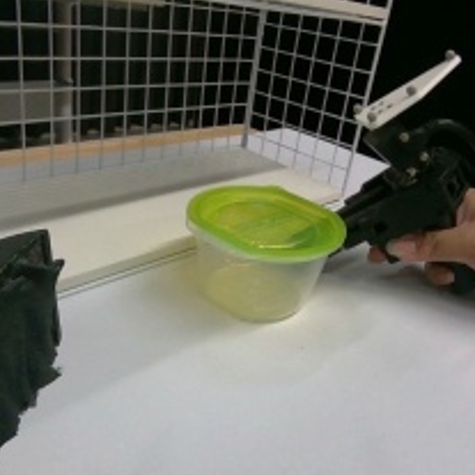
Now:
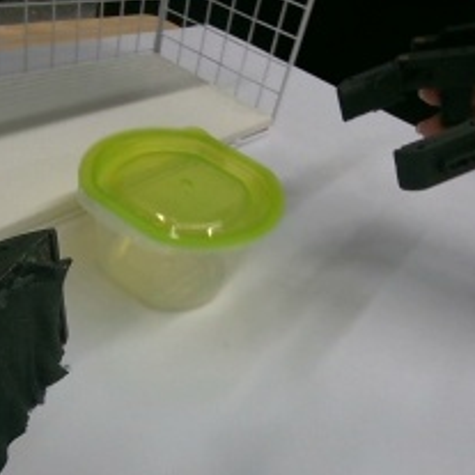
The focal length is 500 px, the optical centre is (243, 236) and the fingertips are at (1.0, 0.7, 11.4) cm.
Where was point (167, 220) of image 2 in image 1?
[253, 242]
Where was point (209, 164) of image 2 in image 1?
[287, 210]
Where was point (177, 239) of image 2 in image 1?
[260, 250]
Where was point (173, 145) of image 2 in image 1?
[257, 197]
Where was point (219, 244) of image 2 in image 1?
[293, 255]
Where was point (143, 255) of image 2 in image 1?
[235, 278]
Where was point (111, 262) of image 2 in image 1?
[209, 286]
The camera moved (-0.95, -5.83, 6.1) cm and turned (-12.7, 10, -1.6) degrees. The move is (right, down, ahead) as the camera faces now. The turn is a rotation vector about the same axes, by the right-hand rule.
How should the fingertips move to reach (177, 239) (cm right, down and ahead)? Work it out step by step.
Same point in image 1: (260, 250)
Lens distortion: small
Without the rotation = (260, 250) rotated by (12.7, -10, 1.6) degrees = (173, 136)
Disparity in y = 136 - 239 = -103 px
Pixels from centre = 136 - 236 = -100 px
Depth = (focal length · move down - pixels from centre · move ahead) / disparity = (500 · (-5.83) - (-100) · 6.1) / (-103) = (-2915 - (-610)) / (-103) = -2305 / (-103) = 22.4 cm
Right of the camera = (x - centre x) · depth / focal length = (177 - 243) · 22.4 / 500 = -3.0 cm
Down from the camera = (y - centre y) · depth / focal length = (239 - 236) · 22.4 / 500 = 0.1 cm
Offset = (right, down, depth) - fingertips = (-3.0, 0.1, 22.4) - (1.0, 0.7, 11.4) = (-4.0, -0.6, 11.0) cm
Would the fingertips close on that exact spot? no
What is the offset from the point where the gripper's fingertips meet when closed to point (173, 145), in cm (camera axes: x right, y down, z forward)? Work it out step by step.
Same point in image 1: (257, 197)
Lens distortion: small
Without the rotation = (257, 197) rotated by (12.7, -10, 1.6) degrees = (170, 79)
Disparity in y = 79 - 145 = -66 px
Pixels from centre = 79 - 236 = -157 px
Depth = (focal length · move down - pixels from centre · move ahead) / disparity = (500 · (-5.83) - (-157) · 6.1) / (-66) = (-2915 - (-957.7)) / (-66) = -1957.3 / (-66) = 29.7 cm
Right of the camera = (x - centre x) · depth / focal length = (173 - 243) · 29.7 / 500 = -4.2 cm
Down from the camera = (y - centre y) · depth / focal length = (145 - 236) · 29.7 / 500 = -5.4 cm
Offset = (right, down, depth) - fingertips = (-4.2, -5.4, 29.7) - (1.0, 0.7, 11.4) = (-5.2, -6.1, 18.3) cm
Would the fingertips close on that exact spot? no
